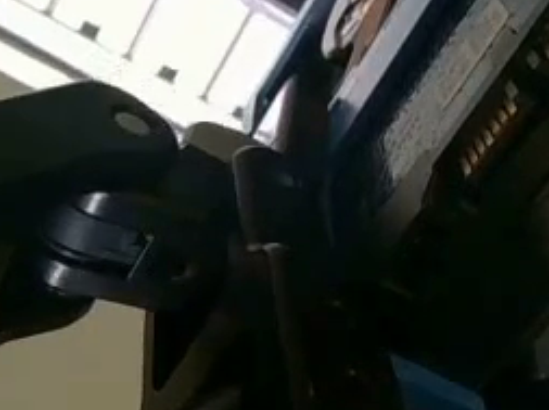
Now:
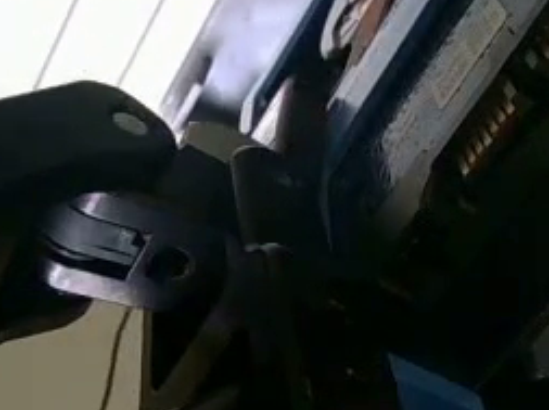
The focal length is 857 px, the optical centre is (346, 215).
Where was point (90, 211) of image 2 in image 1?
moved
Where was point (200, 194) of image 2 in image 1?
on the gripper
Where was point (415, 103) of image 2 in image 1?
moved
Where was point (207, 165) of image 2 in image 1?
on the gripper
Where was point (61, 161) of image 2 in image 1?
on the gripper
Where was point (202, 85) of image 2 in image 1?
out of view
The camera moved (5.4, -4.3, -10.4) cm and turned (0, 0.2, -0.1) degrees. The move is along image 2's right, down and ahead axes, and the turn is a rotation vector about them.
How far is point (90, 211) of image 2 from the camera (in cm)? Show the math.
Same point in image 1: it moved, so can't triangulate
Depth by eye ≈ 9.9 cm
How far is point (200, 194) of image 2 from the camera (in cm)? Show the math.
Same point in image 1: it moves with the camera, so can't triangulate
Depth by eye ≈ 11.0 cm
